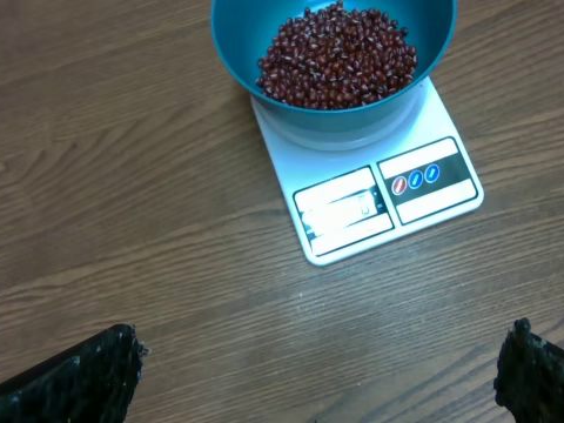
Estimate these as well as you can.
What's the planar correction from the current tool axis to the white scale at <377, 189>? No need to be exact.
In the gripper's frame, pointing the fingers straight at the white scale at <377, 189> calls for a shift of 4 centimetres to the right and 5 centimetres down.
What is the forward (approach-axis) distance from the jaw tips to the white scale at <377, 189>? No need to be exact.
21 centimetres.
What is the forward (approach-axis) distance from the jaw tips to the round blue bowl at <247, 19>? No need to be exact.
26 centimetres.
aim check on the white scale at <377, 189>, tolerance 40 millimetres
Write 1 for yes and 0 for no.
0
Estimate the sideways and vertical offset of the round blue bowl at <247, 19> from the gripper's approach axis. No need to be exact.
The gripper should go 6 centimetres to the left and 8 centimetres up.
